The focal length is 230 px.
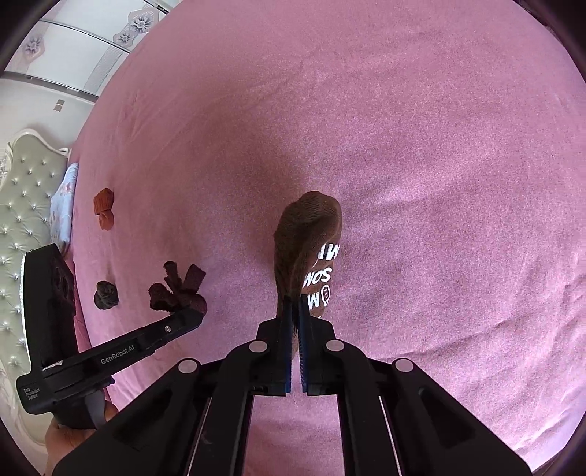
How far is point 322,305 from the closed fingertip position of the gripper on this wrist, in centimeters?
2.9

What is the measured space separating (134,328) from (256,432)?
0.969ft

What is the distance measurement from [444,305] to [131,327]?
49.1cm

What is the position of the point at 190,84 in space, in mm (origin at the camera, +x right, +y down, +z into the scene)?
(-172, -275, 284)

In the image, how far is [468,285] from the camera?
128 millimetres

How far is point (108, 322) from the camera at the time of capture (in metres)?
0.41

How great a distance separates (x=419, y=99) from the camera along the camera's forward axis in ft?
0.47

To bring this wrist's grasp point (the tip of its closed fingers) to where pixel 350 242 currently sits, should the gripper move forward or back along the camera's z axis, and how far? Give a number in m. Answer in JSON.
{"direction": "forward", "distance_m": 0.042}

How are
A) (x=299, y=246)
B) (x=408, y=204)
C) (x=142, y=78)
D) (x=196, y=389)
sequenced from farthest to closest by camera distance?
(x=142, y=78) > (x=408, y=204) > (x=299, y=246) > (x=196, y=389)

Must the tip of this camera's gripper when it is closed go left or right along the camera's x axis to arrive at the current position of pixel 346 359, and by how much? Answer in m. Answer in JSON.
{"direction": "right", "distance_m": 0.019}

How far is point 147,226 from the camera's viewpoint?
302 mm

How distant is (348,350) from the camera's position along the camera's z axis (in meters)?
0.08

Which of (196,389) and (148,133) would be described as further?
(148,133)

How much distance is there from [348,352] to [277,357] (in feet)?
0.09

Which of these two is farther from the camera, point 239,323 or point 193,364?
point 239,323

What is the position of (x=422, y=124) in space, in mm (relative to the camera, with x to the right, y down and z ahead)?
(109, -100, 144)

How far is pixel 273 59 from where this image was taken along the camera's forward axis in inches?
8.33

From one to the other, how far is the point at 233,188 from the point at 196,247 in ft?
0.27

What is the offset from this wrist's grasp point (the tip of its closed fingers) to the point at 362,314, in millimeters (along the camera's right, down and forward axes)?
(54, 17, 35)

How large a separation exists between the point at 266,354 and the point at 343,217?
0.412 ft

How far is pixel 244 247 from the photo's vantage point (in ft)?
0.70

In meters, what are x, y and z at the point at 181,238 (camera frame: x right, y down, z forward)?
(-0.137, -0.009, 0.259)

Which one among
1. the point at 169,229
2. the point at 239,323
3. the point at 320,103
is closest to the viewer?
the point at 320,103

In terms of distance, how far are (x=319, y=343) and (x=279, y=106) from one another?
22.1 centimetres

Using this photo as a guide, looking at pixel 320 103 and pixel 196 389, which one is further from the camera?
pixel 320 103

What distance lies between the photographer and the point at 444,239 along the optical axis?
0.455 ft

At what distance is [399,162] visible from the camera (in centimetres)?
15.4
